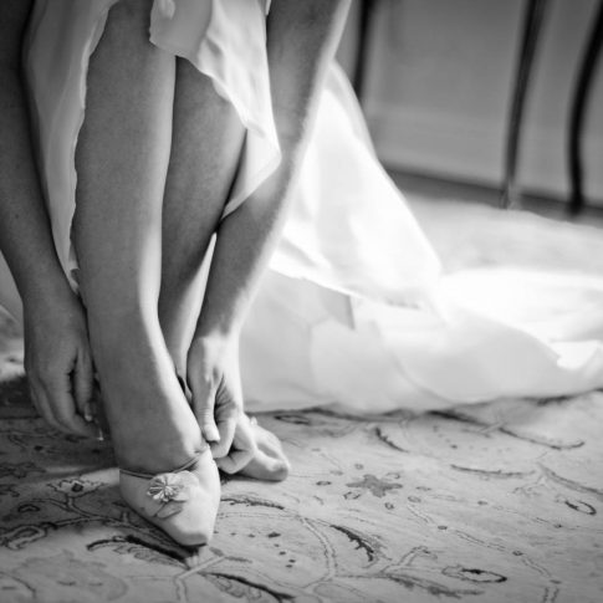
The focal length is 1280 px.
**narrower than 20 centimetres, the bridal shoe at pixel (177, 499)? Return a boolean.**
true

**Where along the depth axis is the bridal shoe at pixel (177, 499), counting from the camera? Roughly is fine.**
108 centimetres

